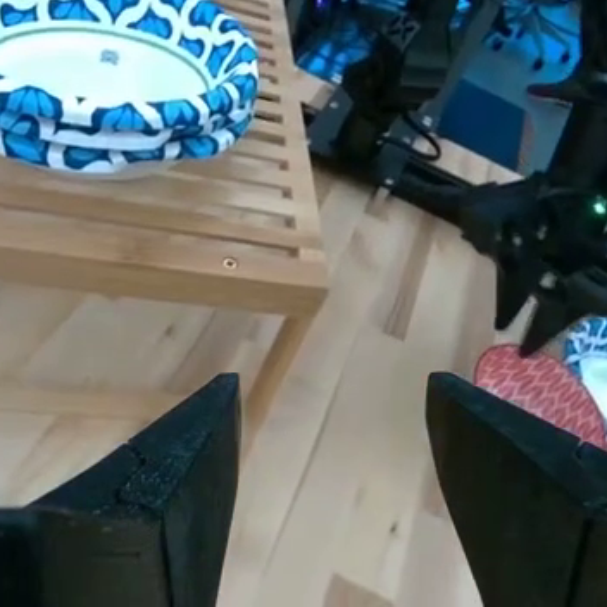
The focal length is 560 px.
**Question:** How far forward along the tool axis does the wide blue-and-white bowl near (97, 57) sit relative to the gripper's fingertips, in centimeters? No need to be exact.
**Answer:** Approximately 29 centimeters.

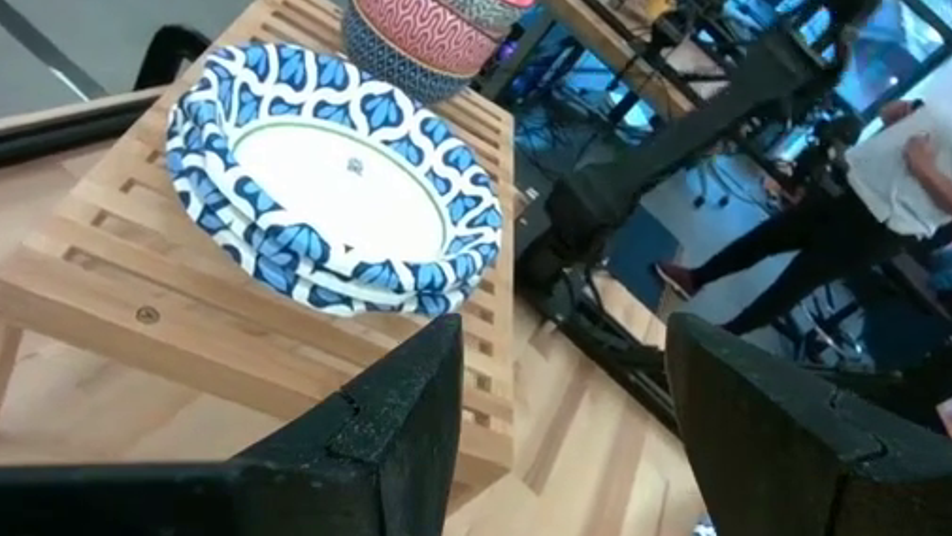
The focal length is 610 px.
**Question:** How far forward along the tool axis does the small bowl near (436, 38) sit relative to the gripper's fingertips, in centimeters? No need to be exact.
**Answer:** Approximately 38 centimeters.

